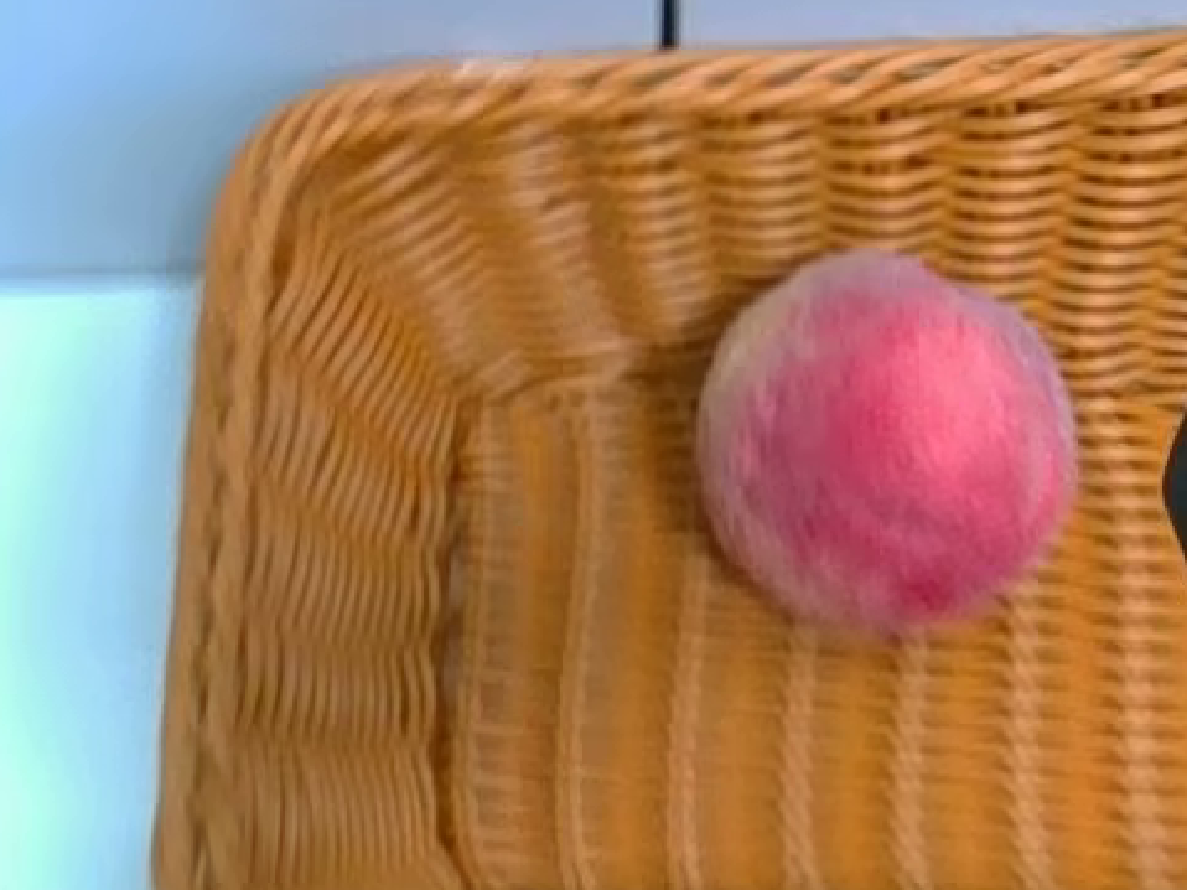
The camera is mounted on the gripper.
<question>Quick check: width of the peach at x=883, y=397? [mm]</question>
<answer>About 70mm, judging by the image.</answer>
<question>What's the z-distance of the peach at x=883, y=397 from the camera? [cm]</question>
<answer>28.4cm.</answer>
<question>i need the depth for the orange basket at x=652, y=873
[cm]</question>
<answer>Somewhere near 33.5cm.</answer>
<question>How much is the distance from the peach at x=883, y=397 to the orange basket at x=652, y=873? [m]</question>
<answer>Around 0.113m.</answer>
